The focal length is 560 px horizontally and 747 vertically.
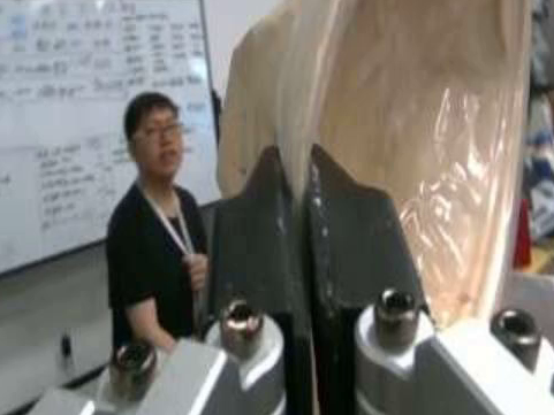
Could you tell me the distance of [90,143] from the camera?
243.5 cm

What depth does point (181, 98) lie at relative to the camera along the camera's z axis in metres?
2.80

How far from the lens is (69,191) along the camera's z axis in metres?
2.37

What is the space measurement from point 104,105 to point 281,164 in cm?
249.3

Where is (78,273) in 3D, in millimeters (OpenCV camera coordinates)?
(-912, 223, 2558)

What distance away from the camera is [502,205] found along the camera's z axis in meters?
0.22

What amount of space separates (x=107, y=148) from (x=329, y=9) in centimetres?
249.1

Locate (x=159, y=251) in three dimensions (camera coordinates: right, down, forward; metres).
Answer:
(-0.373, 0.101, 1.772)

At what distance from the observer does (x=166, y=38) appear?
8.913 feet

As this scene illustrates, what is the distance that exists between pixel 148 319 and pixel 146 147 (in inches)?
16.39

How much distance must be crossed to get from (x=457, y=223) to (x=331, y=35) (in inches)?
3.98

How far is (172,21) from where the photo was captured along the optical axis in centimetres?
274.0

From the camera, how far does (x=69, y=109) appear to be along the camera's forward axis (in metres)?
2.35

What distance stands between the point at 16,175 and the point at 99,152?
14.81 inches

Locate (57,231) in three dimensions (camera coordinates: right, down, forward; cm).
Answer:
(-93.2, 7.5, 233.8)

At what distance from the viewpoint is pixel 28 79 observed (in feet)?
7.29

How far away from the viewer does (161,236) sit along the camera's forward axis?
1.78m

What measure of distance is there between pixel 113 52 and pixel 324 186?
2.55 meters
